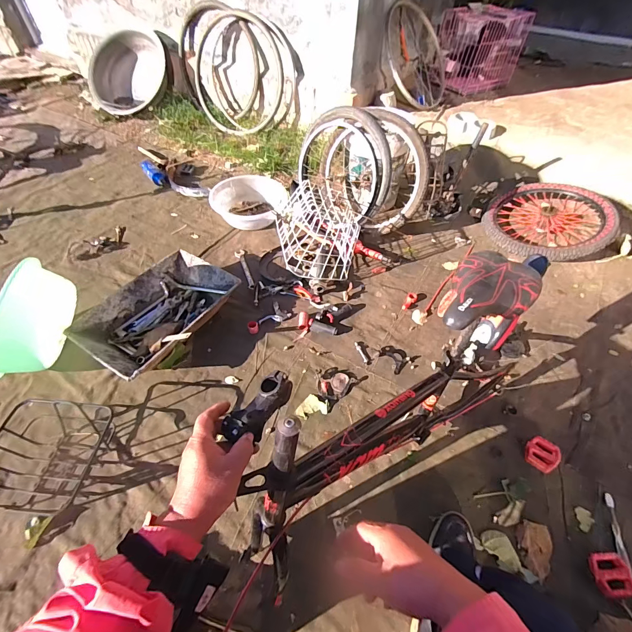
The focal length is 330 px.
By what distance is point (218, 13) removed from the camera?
1.695 metres

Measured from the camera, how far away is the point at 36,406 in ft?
3.030

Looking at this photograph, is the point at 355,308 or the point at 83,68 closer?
the point at 355,308

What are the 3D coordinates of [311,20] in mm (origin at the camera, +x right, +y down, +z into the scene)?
(-20, -1402, 1573)

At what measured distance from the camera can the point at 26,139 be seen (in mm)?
1651

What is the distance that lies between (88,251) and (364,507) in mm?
1314

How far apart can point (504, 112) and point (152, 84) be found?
2.055 meters

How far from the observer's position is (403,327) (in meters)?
1.162

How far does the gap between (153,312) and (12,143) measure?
1333 mm

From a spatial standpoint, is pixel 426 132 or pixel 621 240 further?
pixel 426 132

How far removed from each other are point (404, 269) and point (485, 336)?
24.37 inches

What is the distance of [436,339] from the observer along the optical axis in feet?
3.695

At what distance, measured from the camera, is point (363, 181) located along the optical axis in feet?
4.390

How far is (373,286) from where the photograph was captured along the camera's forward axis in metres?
1.297

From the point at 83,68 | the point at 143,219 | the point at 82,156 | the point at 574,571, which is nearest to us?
the point at 574,571

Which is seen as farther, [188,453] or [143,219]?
[143,219]

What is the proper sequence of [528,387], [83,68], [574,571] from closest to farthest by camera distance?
[574,571] → [528,387] → [83,68]

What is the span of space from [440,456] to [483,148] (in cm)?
166.6

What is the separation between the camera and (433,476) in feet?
2.788

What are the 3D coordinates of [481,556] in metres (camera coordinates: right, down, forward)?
(0.368, 0.535, 0.738)

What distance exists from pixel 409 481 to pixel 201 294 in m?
0.906

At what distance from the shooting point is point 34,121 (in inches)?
68.89

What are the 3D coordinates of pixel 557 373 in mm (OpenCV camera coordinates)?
(759, 182, 1041)
